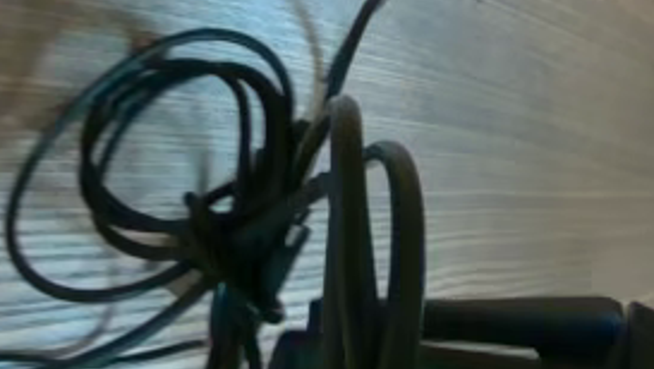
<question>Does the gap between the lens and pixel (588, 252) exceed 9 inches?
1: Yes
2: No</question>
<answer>1: Yes</answer>
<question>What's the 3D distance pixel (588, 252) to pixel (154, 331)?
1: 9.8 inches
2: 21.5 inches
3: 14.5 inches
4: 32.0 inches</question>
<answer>3: 14.5 inches</answer>
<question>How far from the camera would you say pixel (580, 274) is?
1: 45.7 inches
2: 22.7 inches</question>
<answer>2: 22.7 inches</answer>
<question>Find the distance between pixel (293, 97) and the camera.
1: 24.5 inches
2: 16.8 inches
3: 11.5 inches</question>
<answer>3: 11.5 inches</answer>
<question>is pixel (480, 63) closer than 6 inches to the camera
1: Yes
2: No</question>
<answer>2: No</answer>
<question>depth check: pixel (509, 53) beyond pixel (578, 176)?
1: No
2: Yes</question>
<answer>1: No</answer>
